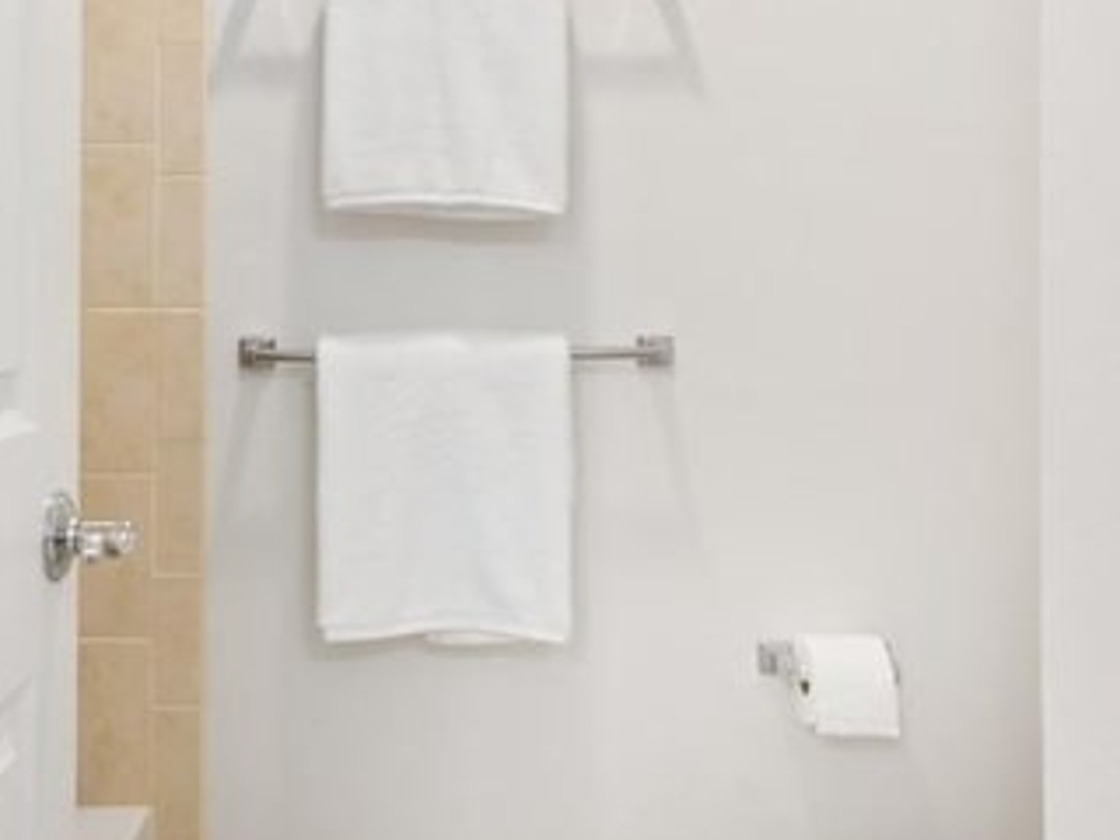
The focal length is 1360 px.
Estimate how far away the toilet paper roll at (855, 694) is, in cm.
179.7
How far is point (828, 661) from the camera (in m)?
1.892
